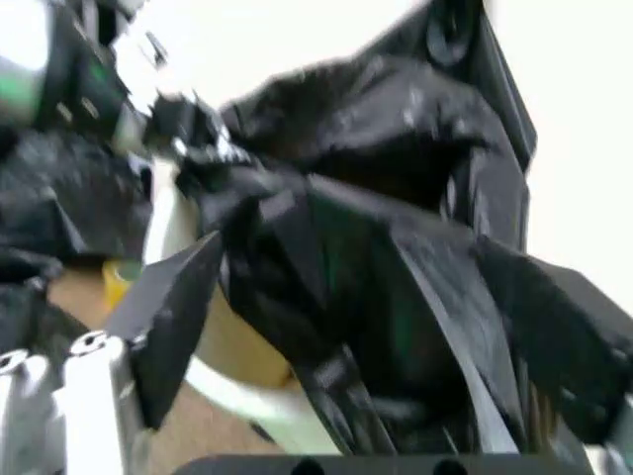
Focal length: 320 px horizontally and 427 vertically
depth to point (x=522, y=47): 15 in
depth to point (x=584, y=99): 14 in
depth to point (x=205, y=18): 24 in
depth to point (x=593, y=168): 15 in
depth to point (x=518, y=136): 13 in
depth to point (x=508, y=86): 14 in
